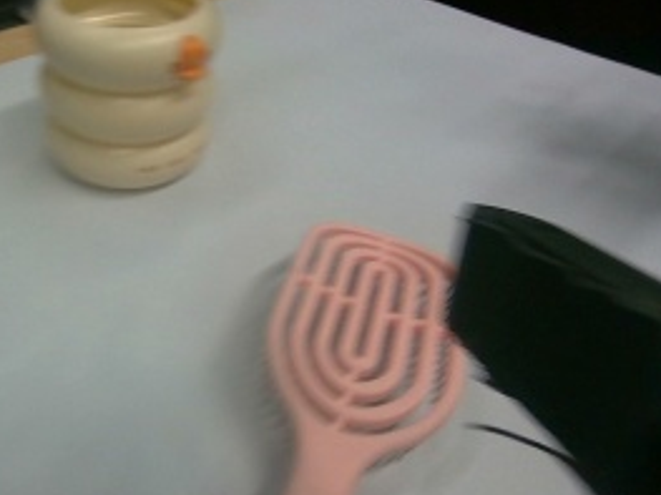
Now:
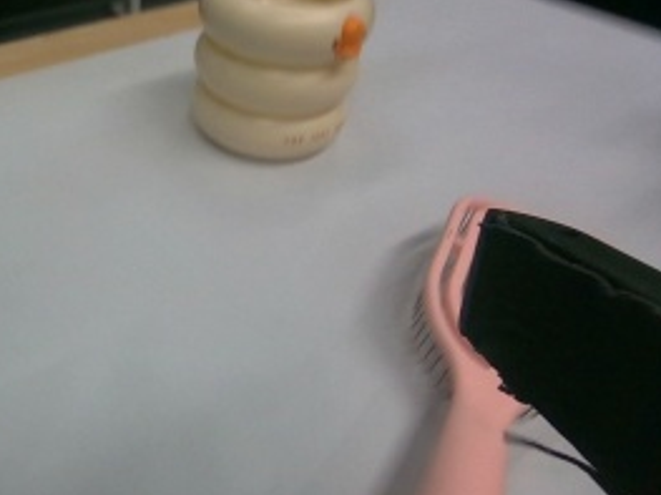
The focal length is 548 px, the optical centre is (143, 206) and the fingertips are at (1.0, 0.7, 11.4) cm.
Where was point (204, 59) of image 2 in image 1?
[49, 88]
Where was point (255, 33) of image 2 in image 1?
[90, 61]
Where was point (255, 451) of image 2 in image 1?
out of view
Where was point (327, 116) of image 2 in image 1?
[185, 139]
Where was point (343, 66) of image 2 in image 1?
[191, 87]
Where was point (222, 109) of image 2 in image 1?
[72, 141]
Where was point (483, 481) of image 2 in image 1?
out of view
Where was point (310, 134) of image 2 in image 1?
[165, 161]
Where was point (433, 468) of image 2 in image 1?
out of view
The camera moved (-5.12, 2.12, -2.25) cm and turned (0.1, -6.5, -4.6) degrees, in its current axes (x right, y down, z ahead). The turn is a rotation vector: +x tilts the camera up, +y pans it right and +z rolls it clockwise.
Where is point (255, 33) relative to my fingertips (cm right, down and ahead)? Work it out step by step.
Match in image 1: (90, 61)
Lens distortion: small
With the camera's turn undone = (90, 61) rotated by (-0.1, 6.5, 4.6) degrees = (164, 61)
Parallax in x = 164 - 255 = -91 px
Pixels from centre = 164 - 143 = 21 px
Depth = (focal length · move right - pixels from centre · move ahead) / parallax = (548 · (-5.12) - 21 · (-2.25)) / (-91) = (-2805.76 - (-47.25)) / (-91) = -2758.51 / (-91) = 30.3 cm
Right of the camera = (x - centre x) · depth / focal length = (255 - 143) · 30.3 / 548 = 6.2 cm
Down from the camera = (y - centre y) · depth / focal length = (33 - 206) · 30.3 / 548 = -9.6 cm
Offset = (right, down, depth) - fingertips = (6.2, -9.6, 30.3) - (1.0, 0.7, 11.4) = (5.2, -10.3, 18.9) cm
If I closed now, would that point be between the fingertips? no
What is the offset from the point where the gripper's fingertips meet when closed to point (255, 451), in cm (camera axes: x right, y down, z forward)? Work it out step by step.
Match in image 1: out of view, so can't triangulate
Depth ≈ 21.3 cm
Right of the camera = (x - centre x) · depth / focal length = (255 - 143) · 21.3 / 548 = 4.4 cm
Down from the camera = (y - centre y) · depth / focal length = (451 - 206) · 21.3 / 548 = 9.5 cm
Offset = (right, down, depth) - fingertips = (4.4, 9.5, 21.3) - (1.0, 0.7, 11.4) = (3.4, 8.8, 9.9) cm
If I closed now, would that point be between the fingertips? no
